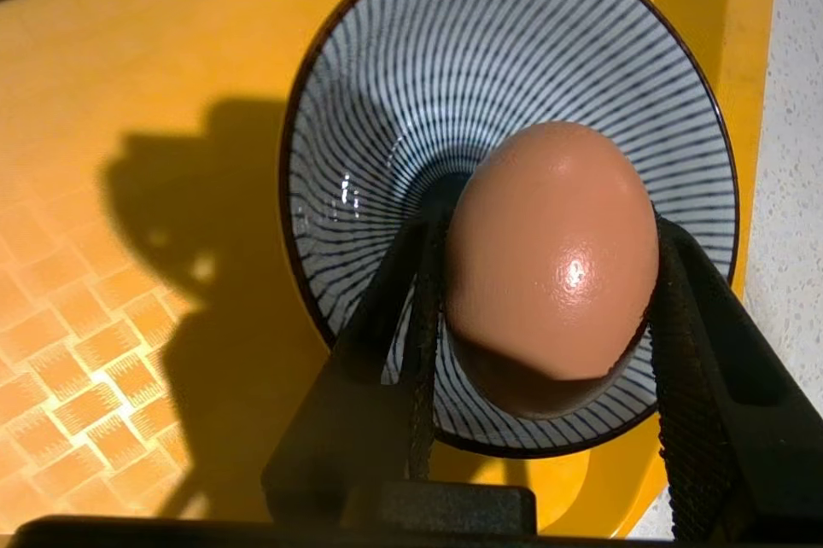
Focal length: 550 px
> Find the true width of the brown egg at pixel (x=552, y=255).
4.2 centimetres or so.
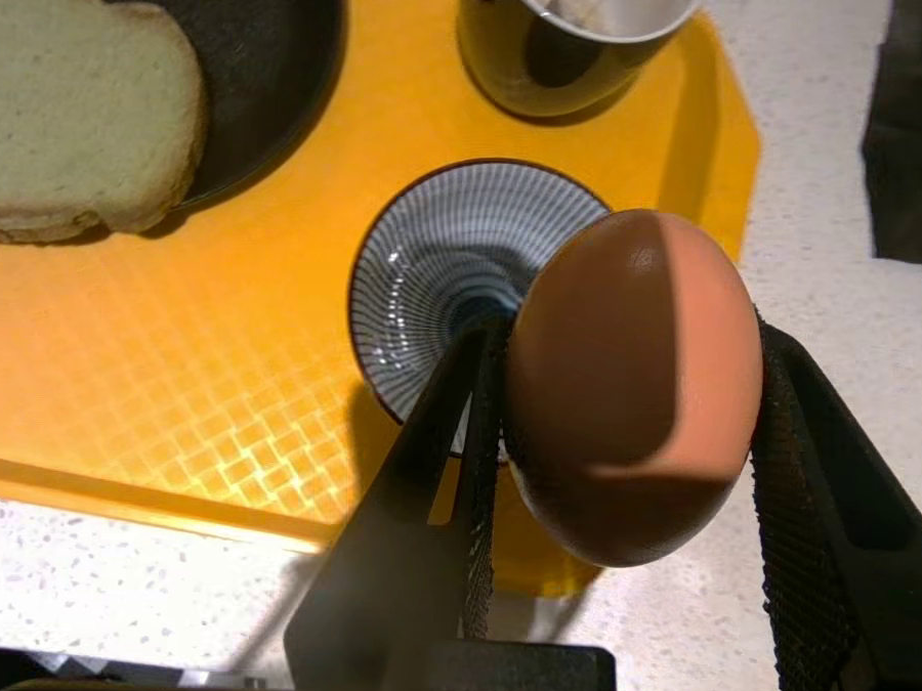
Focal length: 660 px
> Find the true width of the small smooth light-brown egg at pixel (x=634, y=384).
4.2 centimetres or so.
